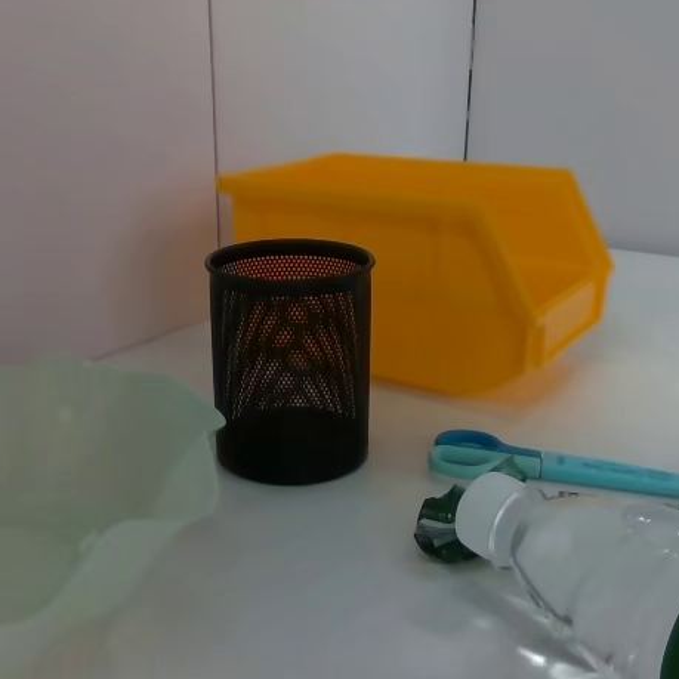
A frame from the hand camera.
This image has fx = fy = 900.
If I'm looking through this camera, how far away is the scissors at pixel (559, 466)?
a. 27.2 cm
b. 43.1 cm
b. 43.1 cm
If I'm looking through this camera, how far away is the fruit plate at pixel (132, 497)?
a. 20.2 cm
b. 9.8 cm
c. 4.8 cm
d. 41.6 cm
d. 41.6 cm
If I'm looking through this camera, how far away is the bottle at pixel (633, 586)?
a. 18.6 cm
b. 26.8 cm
b. 26.8 cm
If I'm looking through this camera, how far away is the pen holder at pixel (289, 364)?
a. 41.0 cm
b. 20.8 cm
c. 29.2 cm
a. 41.0 cm
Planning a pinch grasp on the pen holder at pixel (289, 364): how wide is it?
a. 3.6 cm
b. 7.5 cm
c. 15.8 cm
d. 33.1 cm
b. 7.5 cm
